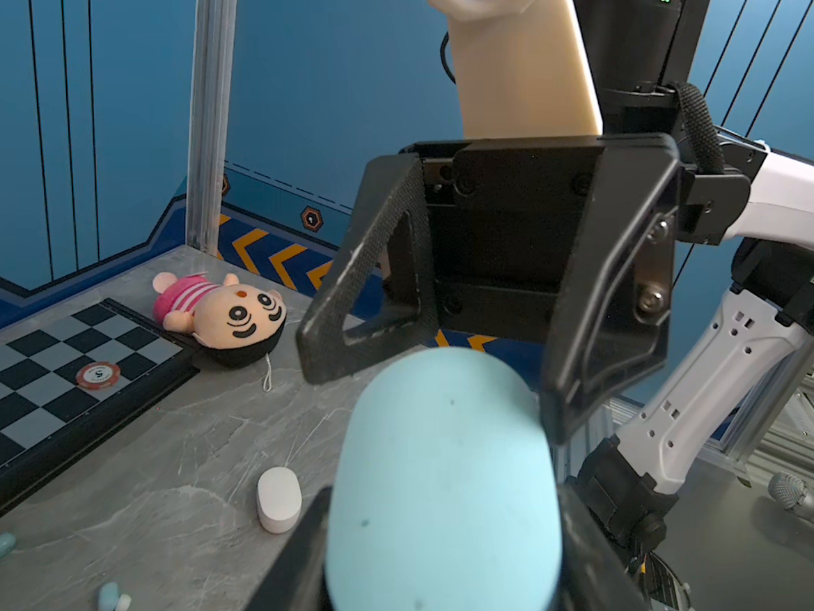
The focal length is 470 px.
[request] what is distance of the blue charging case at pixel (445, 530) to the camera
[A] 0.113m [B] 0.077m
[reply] B
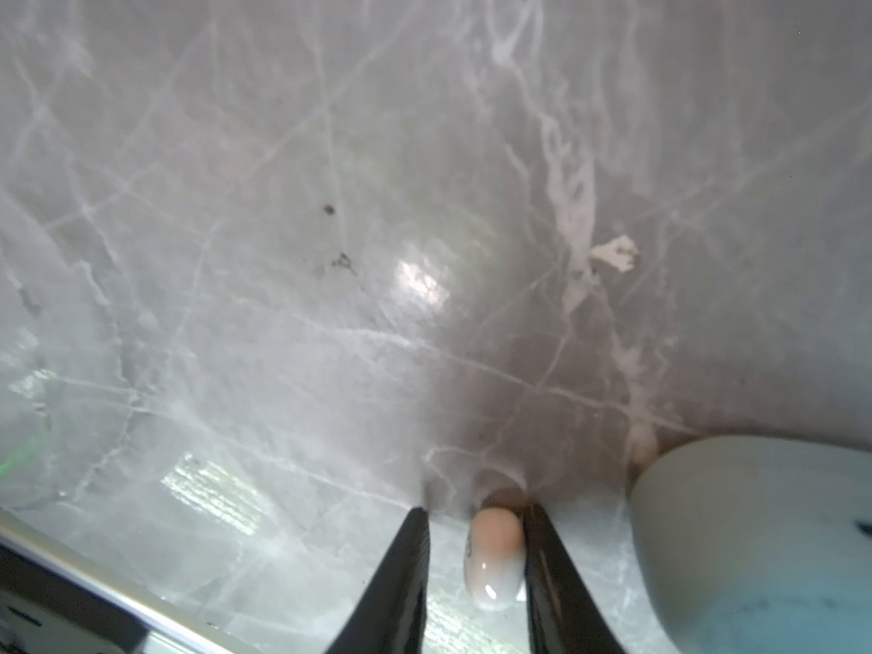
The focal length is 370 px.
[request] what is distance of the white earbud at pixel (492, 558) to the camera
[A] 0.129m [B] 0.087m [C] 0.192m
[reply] B
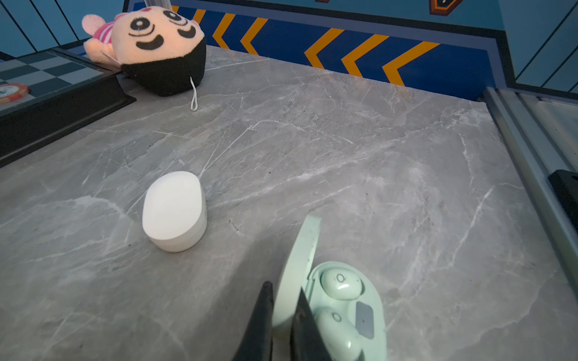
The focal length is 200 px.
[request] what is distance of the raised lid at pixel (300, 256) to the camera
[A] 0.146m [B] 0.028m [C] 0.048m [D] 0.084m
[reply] D
